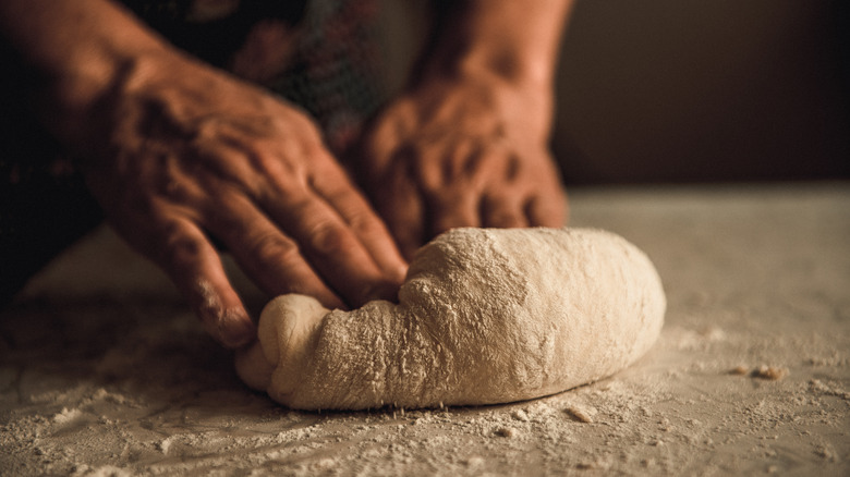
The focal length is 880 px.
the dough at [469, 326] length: 20 cm
